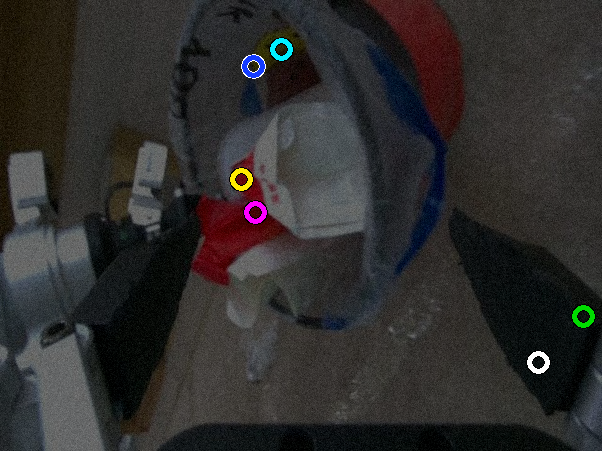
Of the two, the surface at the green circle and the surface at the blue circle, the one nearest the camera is the surface at the green circle.
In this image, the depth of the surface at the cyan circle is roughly 29 centimeters.
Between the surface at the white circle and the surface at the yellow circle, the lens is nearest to the surface at the white circle.
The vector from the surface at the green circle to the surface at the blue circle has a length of 28 centimeters.
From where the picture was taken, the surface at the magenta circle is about 26 centimeters away.
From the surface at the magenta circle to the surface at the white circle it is 21 centimeters.
